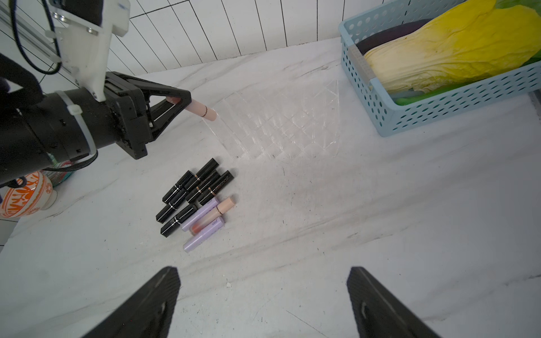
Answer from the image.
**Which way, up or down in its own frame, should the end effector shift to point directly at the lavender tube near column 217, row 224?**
down

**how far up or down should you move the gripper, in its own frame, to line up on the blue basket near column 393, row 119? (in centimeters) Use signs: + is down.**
-2.5

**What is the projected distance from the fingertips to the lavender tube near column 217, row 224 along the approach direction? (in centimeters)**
19.9

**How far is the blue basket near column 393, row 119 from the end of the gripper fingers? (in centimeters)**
29.4

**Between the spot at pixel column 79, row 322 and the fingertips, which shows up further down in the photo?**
the spot at pixel column 79, row 322

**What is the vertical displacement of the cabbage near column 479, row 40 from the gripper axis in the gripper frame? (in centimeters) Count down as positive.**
-12.0

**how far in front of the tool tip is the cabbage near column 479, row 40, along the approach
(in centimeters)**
25.0

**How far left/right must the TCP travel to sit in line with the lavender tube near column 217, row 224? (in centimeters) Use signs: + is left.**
8.4

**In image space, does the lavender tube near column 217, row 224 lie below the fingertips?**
no

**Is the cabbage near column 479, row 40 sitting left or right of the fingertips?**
right

